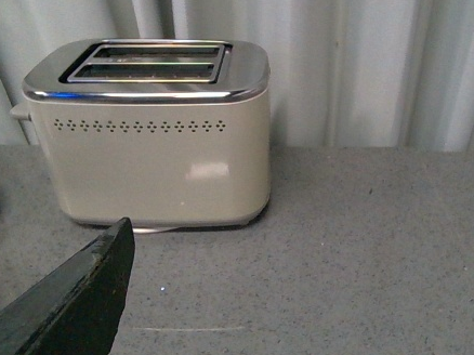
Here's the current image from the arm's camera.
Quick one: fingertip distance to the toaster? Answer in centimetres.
34 cm
